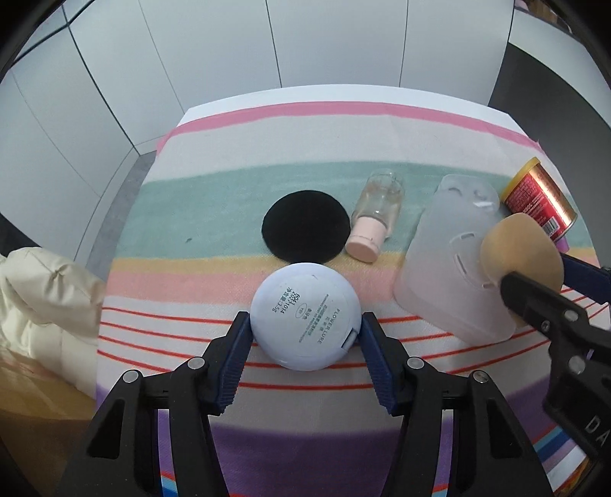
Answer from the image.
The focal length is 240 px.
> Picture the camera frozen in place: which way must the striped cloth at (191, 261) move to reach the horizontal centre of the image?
Right
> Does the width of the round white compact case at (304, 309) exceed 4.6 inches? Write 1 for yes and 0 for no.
0
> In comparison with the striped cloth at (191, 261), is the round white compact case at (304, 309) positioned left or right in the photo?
Right
